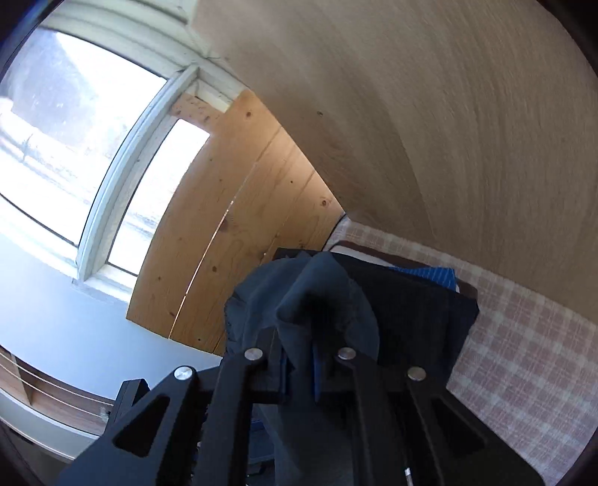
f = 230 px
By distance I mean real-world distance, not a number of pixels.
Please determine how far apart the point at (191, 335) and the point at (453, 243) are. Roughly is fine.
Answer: 44 centimetres.
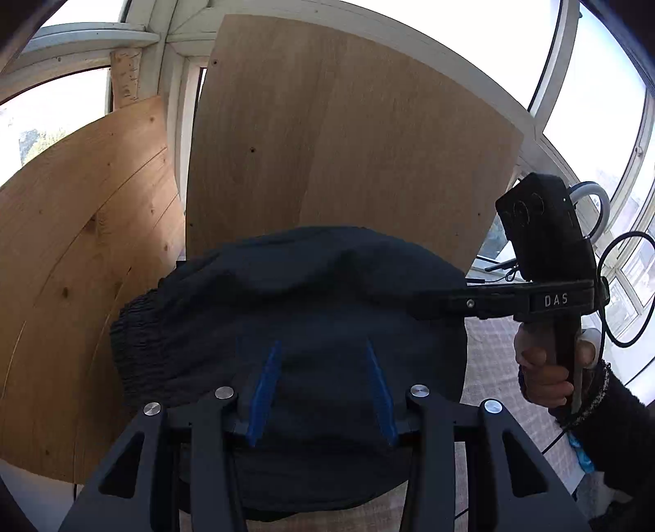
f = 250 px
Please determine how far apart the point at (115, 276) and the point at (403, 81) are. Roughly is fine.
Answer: 44 centimetres.
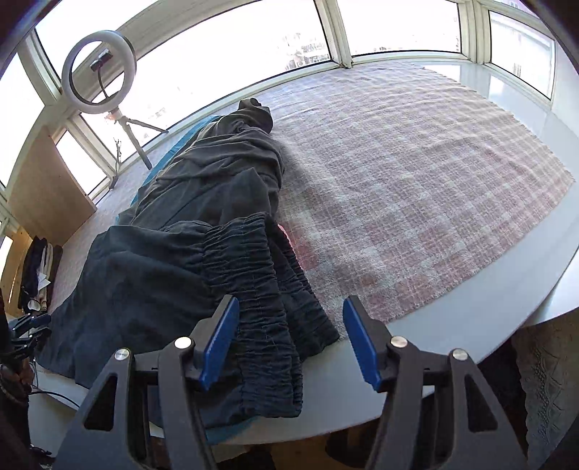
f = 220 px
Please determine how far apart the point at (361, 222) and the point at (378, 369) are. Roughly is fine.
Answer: 19 centimetres.
